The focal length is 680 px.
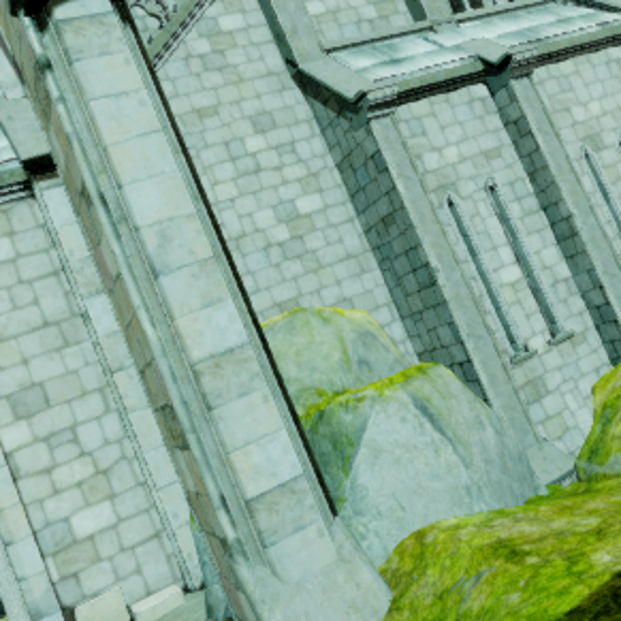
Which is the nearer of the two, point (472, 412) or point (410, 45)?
point (472, 412)

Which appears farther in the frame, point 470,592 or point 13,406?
point 13,406

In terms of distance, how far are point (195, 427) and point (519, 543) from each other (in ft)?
7.87

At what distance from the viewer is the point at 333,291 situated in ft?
39.0

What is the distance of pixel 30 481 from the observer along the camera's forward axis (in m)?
8.34

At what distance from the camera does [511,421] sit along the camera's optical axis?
1077 centimetres

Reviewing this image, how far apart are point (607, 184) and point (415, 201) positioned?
4708 mm

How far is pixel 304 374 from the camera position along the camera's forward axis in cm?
712

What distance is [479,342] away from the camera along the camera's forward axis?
428 inches

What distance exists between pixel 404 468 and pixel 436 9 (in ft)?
34.9

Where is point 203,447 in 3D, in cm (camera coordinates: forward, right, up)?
(517, -81, -102)

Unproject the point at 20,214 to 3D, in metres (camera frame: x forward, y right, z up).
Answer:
(8.92, -3.86, 1.29)

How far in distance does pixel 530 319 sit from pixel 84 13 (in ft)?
29.8

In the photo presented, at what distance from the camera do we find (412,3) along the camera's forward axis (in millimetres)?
13576

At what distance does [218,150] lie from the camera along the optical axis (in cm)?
1165

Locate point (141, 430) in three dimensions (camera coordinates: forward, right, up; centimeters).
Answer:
(861, -214, -149)

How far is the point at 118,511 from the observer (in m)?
8.64

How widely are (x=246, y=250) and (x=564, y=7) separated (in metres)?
9.05

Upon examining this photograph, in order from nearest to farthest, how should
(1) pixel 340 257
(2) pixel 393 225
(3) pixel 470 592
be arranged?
(3) pixel 470 592, (2) pixel 393 225, (1) pixel 340 257

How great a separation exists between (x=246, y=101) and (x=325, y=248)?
9.80ft

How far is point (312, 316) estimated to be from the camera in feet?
24.6

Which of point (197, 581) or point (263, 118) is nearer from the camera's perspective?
point (197, 581)

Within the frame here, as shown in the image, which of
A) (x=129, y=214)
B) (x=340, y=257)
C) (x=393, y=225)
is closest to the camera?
(x=129, y=214)
